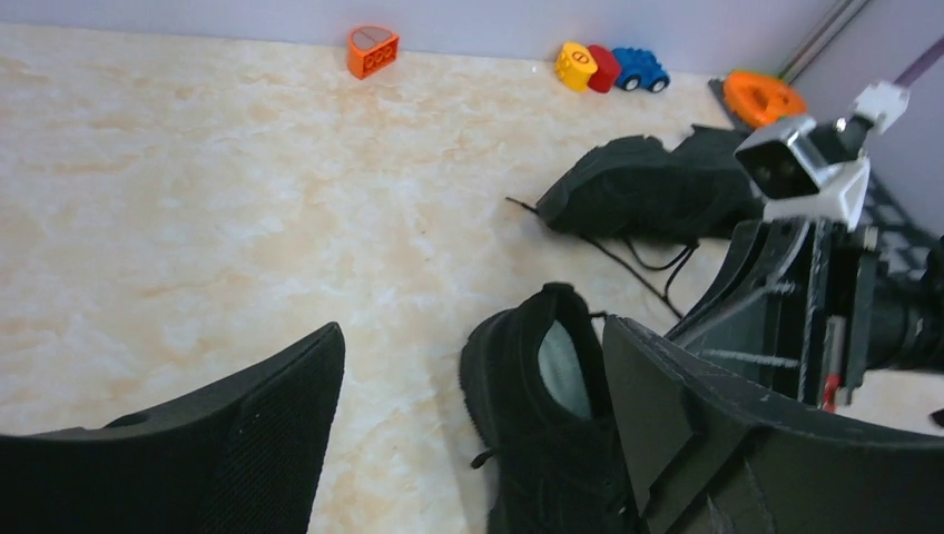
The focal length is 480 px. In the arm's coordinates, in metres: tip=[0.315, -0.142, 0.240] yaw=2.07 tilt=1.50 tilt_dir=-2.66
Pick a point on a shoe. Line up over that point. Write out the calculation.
Shoe: at (637, 191)
Going straight down, the gripper lands at: (389, 482)
Gap right in the picture: about 0.179 m
Gap up in the picture: about 0.229 m
Picture right, in the arm's axes = (cos(yaw), sin(yaw)) = (cos(2.07), sin(2.07)) = (-0.479, 0.878)
Picture up, in the arm's axes = (-sin(yaw), cos(yaw)) = (-0.878, -0.479)
Move = gap right * picture right + gap up * picture up = 0.179 * (-0.479, 0.878) + 0.229 * (-0.878, -0.479) = (-0.287, 0.047) m
Target = tip + move = (0.315, -0.142) + (-0.287, 0.047) = (0.028, -0.095) m
Length of the move = sqrt((-0.287)^2 + 0.047^2) = 0.291 m
Lined up before the move (within 0.02 m)? 0.291 >= 0.02, so no
